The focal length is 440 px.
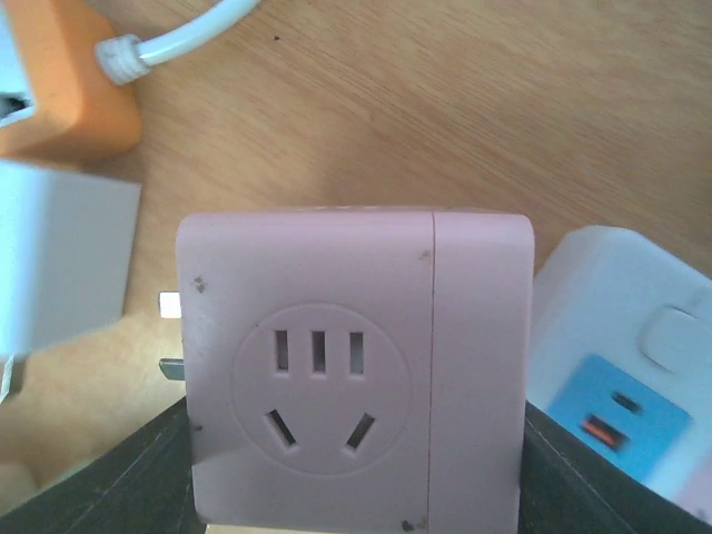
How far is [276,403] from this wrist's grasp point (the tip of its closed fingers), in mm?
26

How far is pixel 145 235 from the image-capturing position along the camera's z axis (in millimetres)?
156

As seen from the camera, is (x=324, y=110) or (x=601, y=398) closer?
(x=601, y=398)

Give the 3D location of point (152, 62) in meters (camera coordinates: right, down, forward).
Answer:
(-0.065, -0.065, 0.140)

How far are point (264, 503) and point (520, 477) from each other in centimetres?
4.6

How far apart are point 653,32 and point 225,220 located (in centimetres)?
14.7

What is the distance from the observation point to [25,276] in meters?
0.110

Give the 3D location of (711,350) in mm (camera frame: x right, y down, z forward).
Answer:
(95, 23, 114)

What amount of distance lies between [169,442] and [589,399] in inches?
4.15

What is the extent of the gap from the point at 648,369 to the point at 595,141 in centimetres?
7.2

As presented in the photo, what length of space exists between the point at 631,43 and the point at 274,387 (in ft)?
0.493

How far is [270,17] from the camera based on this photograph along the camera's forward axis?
0.146m

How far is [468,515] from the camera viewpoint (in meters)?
0.074

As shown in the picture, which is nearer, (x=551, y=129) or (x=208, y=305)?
(x=208, y=305)

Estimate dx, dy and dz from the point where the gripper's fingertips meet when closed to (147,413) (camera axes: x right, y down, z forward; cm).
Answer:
(-7.7, 2.2, 6.6)

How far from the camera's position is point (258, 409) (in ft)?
0.248

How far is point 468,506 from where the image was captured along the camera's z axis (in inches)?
2.92

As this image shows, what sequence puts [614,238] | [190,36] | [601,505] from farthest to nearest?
[190,36] → [614,238] → [601,505]

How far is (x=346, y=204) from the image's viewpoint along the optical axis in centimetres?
14.9

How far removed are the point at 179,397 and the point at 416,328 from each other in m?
0.122

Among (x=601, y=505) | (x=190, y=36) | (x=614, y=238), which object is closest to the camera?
(x=601, y=505)

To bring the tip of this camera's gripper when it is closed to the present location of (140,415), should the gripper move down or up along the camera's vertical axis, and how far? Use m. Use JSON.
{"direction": "down", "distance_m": 0.023}

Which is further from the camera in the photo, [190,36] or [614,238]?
[190,36]

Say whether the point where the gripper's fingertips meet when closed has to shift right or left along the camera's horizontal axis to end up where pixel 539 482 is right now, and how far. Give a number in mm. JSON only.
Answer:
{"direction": "right", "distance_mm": 31}

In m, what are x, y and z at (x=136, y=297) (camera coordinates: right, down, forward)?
(-0.078, 0.012, 0.158)

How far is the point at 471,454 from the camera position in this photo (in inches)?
2.87

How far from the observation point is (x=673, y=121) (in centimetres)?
13.8
